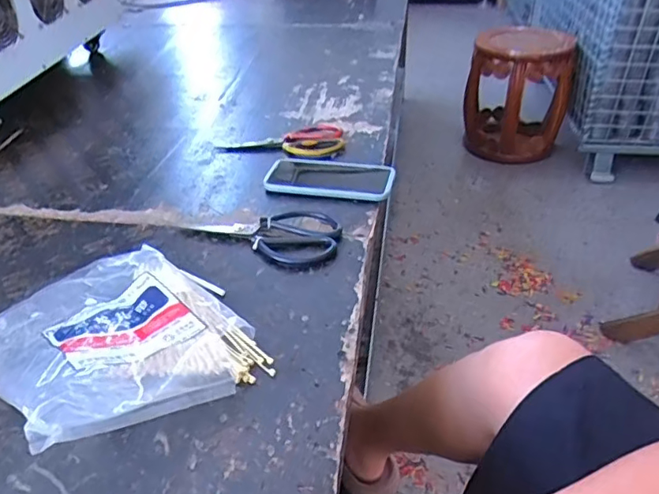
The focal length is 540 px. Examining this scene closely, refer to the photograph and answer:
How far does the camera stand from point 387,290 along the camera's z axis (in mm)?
1342

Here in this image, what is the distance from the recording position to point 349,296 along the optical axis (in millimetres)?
541

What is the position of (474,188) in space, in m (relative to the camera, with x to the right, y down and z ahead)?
(0.446, -0.178, 1.673)

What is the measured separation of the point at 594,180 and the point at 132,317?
1560mm

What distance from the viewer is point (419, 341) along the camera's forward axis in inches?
48.49

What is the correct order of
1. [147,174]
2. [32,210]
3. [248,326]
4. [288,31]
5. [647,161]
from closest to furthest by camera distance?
[248,326] < [32,210] < [147,174] < [288,31] < [647,161]

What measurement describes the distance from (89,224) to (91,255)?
0.071 metres

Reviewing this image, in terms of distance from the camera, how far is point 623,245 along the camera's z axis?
4.765 feet

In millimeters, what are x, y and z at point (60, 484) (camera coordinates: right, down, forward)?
(-199, 175, 394)

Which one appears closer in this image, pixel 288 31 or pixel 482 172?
pixel 288 31

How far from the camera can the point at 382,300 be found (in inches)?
50.87

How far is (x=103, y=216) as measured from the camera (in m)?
0.682

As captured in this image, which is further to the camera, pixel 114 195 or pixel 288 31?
pixel 288 31

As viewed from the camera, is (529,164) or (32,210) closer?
(32,210)

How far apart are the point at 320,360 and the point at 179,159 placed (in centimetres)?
48.0

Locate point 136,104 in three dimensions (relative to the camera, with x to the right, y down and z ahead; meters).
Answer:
(-0.368, -0.272, 1.020)

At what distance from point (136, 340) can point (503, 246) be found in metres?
1.181

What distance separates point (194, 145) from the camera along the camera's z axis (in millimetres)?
871

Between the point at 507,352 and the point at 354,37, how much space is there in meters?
0.990

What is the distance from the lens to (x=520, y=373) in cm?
47.8

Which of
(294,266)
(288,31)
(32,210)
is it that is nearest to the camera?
(294,266)

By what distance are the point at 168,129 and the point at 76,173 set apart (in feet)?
0.646

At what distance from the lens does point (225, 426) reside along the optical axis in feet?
1.413
